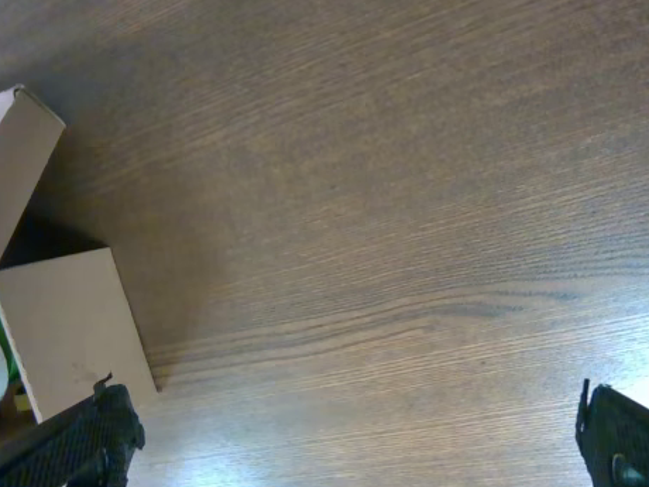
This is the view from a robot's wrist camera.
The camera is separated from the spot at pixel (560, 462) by 313 mm.
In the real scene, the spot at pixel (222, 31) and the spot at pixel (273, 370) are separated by 258 mm, point to point.
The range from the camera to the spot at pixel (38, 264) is 334 mm.
